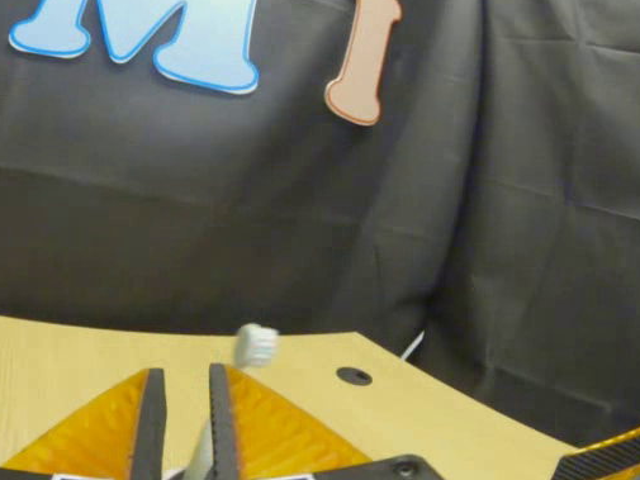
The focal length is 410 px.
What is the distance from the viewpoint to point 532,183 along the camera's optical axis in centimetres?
81.5

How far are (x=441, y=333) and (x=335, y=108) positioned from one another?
2.219ft

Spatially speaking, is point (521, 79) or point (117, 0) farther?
point (521, 79)

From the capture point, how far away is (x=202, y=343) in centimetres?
57.4

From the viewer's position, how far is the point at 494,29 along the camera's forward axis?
34.93 inches

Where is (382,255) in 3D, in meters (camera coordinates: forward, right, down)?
(0.900, 0.140, 0.040)

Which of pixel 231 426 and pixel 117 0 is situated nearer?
pixel 231 426

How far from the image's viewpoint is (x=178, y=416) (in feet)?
1.24

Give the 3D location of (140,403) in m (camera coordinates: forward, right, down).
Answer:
(0.097, -0.046, 0.054)

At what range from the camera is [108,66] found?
1.632 ft

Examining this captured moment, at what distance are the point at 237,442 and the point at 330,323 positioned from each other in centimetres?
79.6

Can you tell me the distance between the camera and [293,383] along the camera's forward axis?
545 mm

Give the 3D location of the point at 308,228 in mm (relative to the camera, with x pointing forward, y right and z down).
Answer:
(769, -21, -24)

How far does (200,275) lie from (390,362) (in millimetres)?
392

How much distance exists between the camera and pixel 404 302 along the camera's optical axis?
993 millimetres

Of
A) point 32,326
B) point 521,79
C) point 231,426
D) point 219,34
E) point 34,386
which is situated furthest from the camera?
point 521,79

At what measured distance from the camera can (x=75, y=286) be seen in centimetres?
55.1

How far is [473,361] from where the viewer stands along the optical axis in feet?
2.98

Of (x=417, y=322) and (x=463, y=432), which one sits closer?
(x=463, y=432)

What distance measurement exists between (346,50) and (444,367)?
0.87m

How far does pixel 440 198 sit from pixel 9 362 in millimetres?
936

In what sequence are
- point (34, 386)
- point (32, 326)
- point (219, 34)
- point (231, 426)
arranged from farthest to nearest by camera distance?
point (219, 34) → point (32, 326) → point (34, 386) → point (231, 426)

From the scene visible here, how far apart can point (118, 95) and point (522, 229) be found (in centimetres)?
85.7
